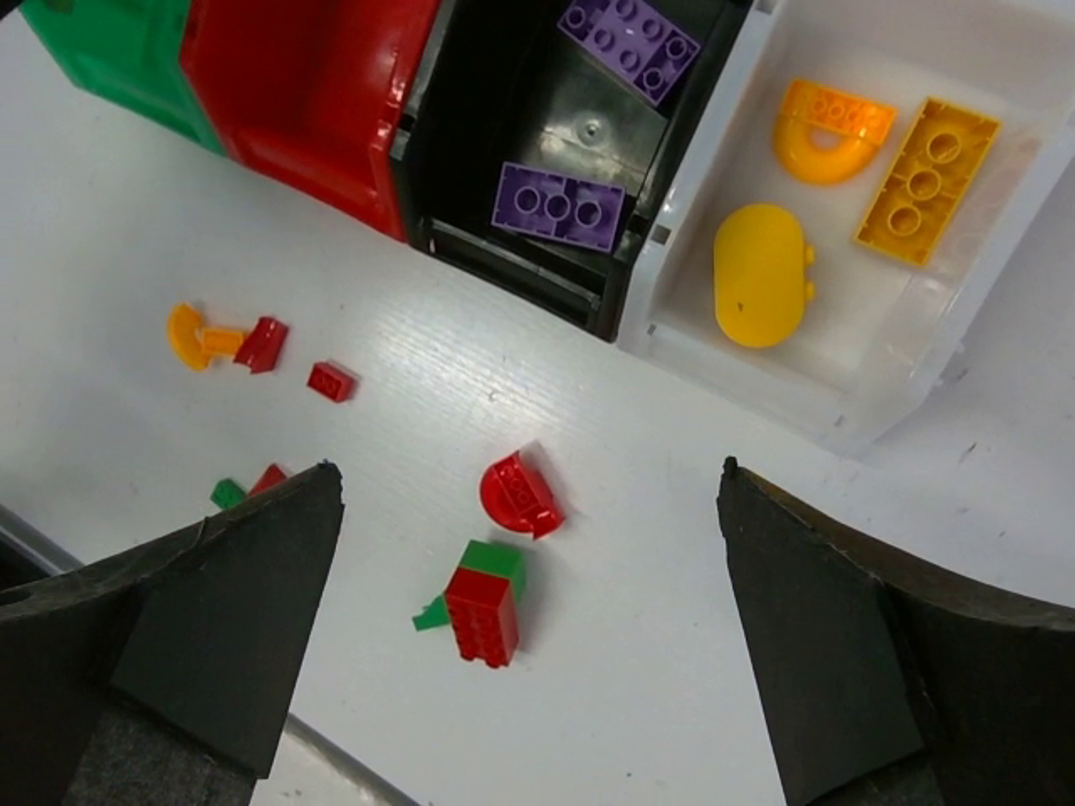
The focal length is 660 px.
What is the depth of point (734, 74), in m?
0.244
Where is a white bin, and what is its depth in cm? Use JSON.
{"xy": [870, 348], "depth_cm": 31.4}
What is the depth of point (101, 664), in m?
0.072
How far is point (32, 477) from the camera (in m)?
0.498
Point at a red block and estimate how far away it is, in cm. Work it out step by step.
Position in the image: (479, 596)
Edges: (451, 623), (514, 610)
Size in pixels = √((514 - 451)² + (623 - 610)²) = 64 px
True size ≈ 3.5 cm
Distance from the camera = focal length · true size / size in pixels = 660 · 3.5 / 64 = 36.1 cm
